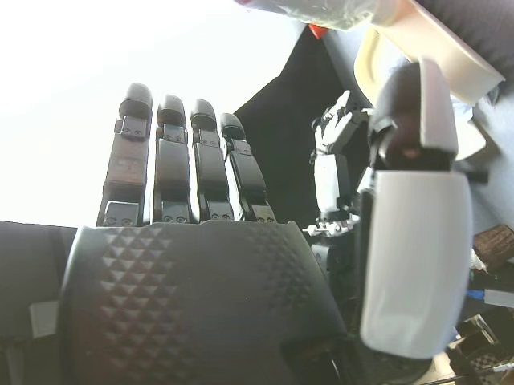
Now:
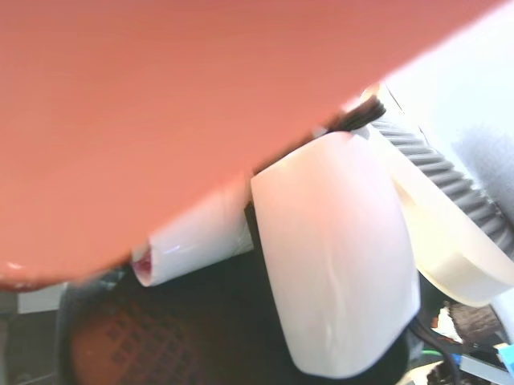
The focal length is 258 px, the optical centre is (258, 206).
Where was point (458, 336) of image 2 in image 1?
[482, 262]
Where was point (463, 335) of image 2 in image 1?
[486, 260]
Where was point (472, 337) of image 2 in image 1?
[495, 260]
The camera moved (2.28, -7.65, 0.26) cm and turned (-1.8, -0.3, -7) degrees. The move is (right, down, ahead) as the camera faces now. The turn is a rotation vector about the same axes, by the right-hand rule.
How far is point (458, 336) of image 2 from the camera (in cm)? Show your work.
Match in image 1: (482, 262)
Lens distortion: too large to triangulate
Depth by eye ~ 33.5 cm
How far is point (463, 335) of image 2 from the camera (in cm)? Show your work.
Match in image 1: (486, 260)
Lens distortion: too large to triangulate
Depth by eye ~ 33.3 cm
